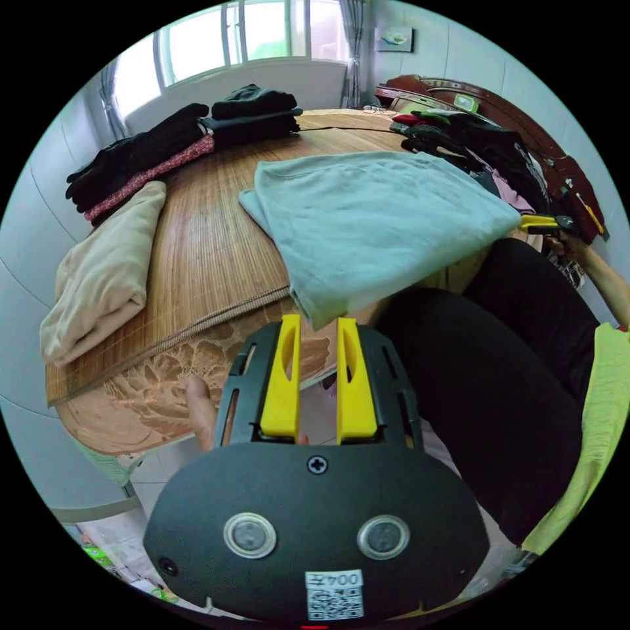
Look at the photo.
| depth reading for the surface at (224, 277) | 22 centimetres |
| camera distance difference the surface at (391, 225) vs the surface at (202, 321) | 3 centimetres |
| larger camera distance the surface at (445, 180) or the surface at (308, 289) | The surface at (445, 180) |
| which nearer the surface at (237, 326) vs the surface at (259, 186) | The surface at (237, 326) |
